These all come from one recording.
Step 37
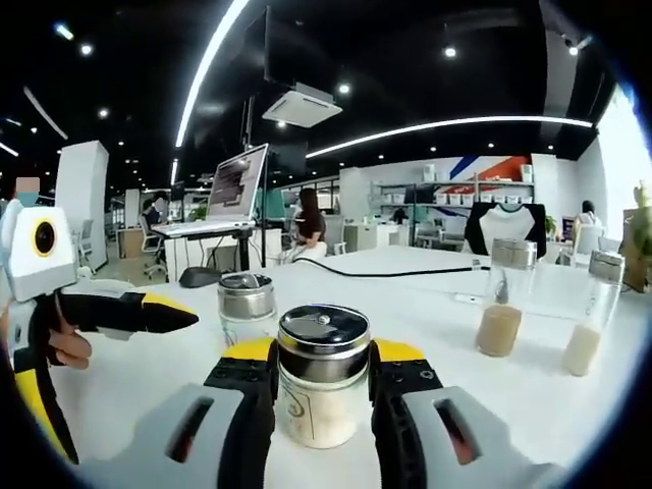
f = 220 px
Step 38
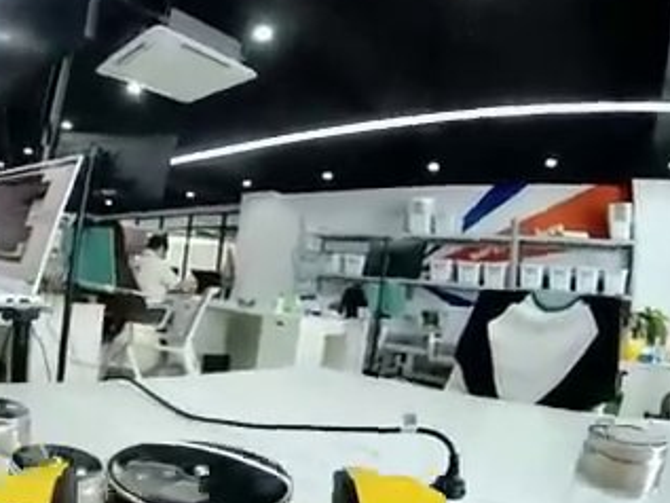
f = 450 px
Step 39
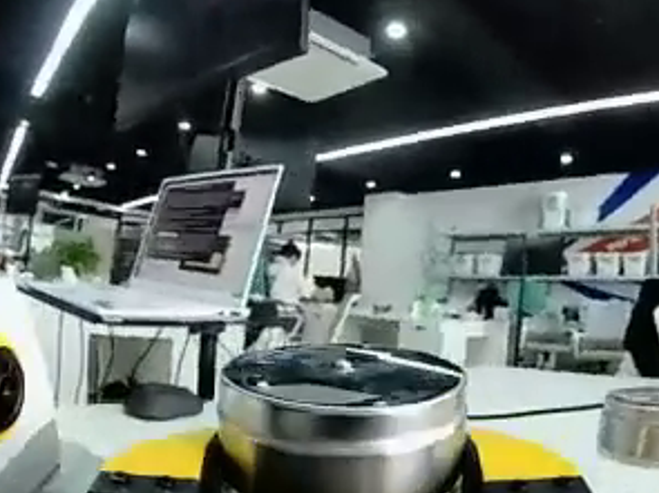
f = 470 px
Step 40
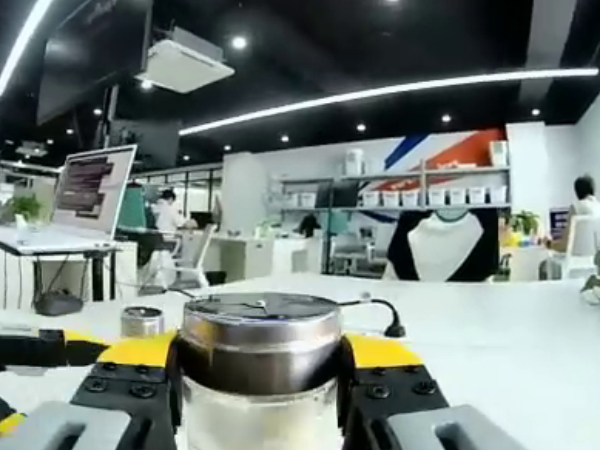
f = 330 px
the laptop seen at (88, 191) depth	718 mm.
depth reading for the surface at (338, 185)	4022 mm.
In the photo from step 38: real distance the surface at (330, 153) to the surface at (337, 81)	1730 mm.
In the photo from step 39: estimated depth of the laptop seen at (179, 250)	838 mm.
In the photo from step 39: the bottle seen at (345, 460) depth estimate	83 mm.
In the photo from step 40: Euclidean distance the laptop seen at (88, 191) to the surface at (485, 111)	5543 mm.
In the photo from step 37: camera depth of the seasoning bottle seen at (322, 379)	81 mm.
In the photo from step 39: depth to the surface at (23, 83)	4217 mm.
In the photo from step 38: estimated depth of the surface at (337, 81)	3988 mm.
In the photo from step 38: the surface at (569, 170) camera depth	4723 mm.
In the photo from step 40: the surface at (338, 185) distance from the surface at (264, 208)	2356 mm.
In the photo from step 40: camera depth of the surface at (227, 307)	100 mm.
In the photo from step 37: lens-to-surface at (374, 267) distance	590 mm.
